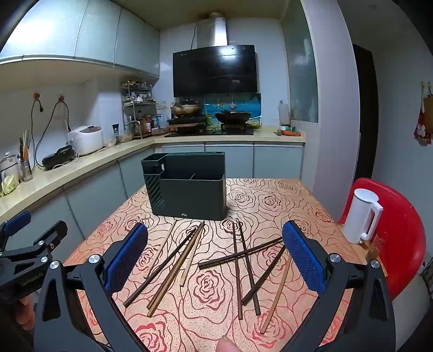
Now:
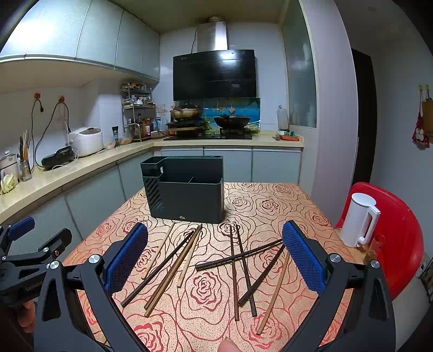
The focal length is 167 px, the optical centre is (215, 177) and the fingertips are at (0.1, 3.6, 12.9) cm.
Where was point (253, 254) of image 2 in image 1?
[257, 251]
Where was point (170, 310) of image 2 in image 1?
[173, 309]
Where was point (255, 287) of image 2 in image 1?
[258, 285]
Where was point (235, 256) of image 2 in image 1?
[238, 254]
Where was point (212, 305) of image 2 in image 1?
[215, 304]
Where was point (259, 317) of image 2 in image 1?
[263, 316]
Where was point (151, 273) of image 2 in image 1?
[154, 272]
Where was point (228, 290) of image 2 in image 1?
[232, 288]
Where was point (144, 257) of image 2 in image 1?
[146, 255]
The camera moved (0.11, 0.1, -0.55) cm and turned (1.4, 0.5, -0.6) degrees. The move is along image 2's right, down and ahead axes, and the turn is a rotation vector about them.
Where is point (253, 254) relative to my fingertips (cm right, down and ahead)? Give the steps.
In image 1: (257, 251)
Lens distortion: small
Corrected for the turn = (257, 251) rotated by (-1.4, -0.5, 0.6) degrees = (255, 256)
Parallax in x = 255 - 253 = 2 px, too small to triangulate
Depth ≈ 31.1 cm
Right of the camera ≈ 8.0 cm
Down from the camera ≈ 15.8 cm
Offset = (right, down, depth) - fingertips = (8.0, 15.8, 31.1) - (0.1, 3.6, 12.9) = (7.9, 12.2, 18.2) cm
If I closed now, would that point be between the fingertips? no
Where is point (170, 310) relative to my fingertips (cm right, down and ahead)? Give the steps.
In image 1: (173, 309)
Lens distortion: too large to triangulate
Depth ≈ 19.1 cm
Right of the camera ≈ -6.9 cm
Down from the camera ≈ 20.5 cm
Offset = (right, down, depth) - fingertips = (-6.9, 20.5, 19.1) - (0.1, 3.6, 12.9) = (-7.0, 16.9, 6.2) cm
If I closed now, would that point be between the fingertips? no
